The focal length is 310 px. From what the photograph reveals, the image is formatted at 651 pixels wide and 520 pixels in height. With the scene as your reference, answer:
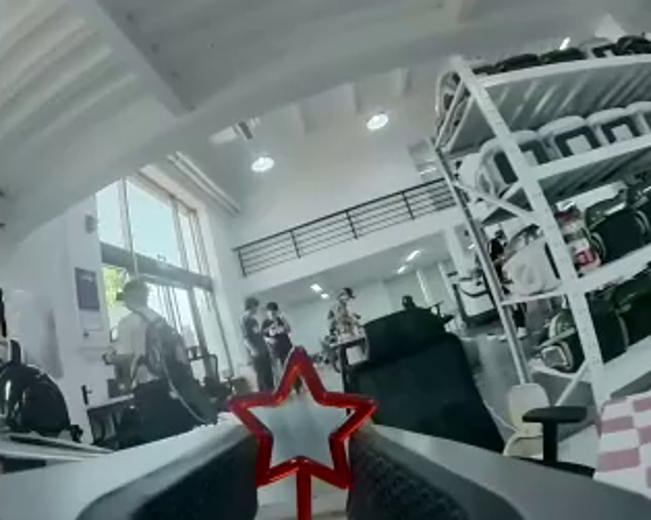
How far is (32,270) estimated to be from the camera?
2.290 meters

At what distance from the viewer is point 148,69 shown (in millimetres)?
1471

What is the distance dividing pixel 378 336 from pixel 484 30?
7.108 ft

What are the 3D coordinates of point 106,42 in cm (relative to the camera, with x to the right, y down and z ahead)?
(-110.4, -114.5, 120.8)

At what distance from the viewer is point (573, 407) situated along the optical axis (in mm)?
835

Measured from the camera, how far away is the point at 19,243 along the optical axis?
2.196m

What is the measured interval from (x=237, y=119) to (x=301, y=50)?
62.7cm

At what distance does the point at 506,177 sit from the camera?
1210 mm

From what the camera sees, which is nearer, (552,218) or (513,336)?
(552,218)

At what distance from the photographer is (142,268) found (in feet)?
14.491

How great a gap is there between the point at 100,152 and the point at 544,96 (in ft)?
9.137

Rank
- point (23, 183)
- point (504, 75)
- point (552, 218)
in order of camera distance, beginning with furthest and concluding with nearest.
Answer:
1. point (23, 183)
2. point (504, 75)
3. point (552, 218)

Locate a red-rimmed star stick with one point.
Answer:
[301, 431]

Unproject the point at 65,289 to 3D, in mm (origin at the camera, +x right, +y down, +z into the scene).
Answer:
(-2665, 280, 2591)

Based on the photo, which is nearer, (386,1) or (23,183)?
(386,1)

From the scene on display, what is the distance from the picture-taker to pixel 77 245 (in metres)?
2.902

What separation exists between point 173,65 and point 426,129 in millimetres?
6001

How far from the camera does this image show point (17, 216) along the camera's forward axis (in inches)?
79.57
